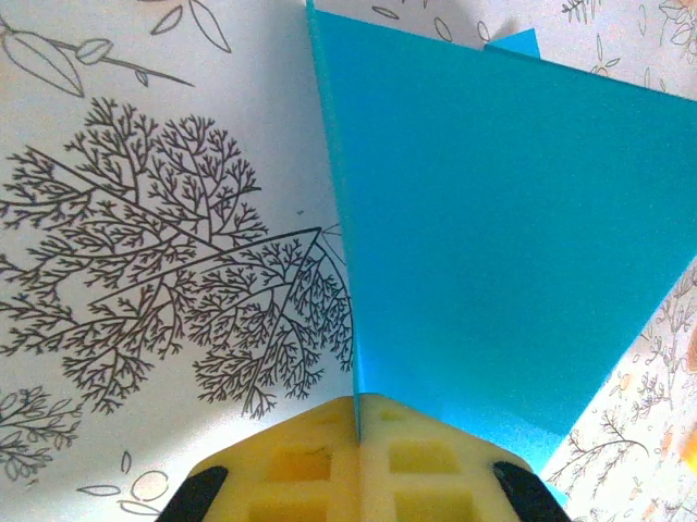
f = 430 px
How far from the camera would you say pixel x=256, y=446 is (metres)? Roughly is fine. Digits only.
0.07

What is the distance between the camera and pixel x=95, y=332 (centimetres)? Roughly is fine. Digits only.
8

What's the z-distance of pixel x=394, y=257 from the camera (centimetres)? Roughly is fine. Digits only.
11

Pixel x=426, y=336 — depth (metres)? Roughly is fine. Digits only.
0.12

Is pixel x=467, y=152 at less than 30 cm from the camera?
Yes

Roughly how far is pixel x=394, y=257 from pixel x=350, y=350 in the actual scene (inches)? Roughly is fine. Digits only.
1

